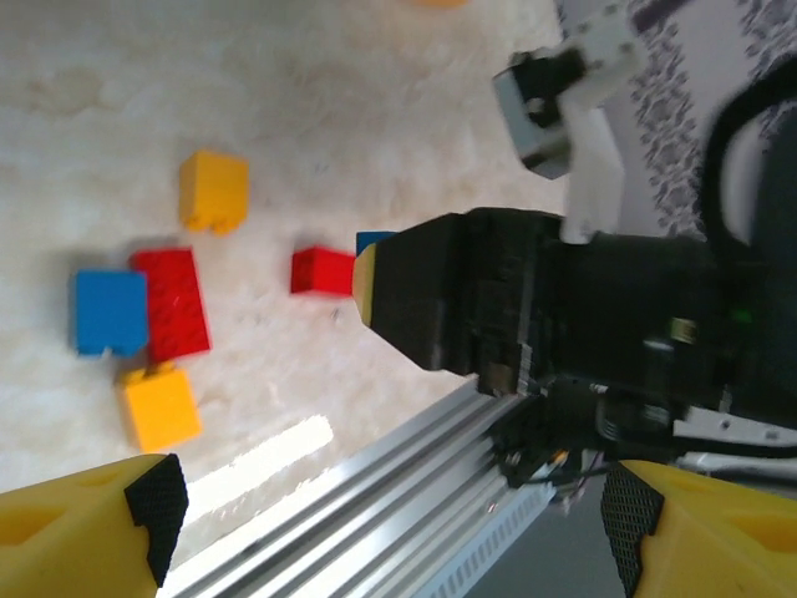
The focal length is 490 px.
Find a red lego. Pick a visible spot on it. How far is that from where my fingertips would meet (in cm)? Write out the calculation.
Where the fingertips would meet: at (394, 482), depth ≈ 9.4 cm
Red lego: at (178, 329), depth ≈ 27.8 cm
Ahead = object depth - fingertip depth = 27.8 - 9.4 = 18.4 cm
Right of the fingertips ≈ -12.1 cm
Down from the fingertips ≈ -1.9 cm
Straight-line distance = √(ahead² + right² + down²) = √(18.4² + (-12.1)² + (-1.9)²) = 22.1 cm
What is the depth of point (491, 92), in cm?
52.5
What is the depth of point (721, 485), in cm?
7.8
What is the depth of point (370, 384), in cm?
38.8
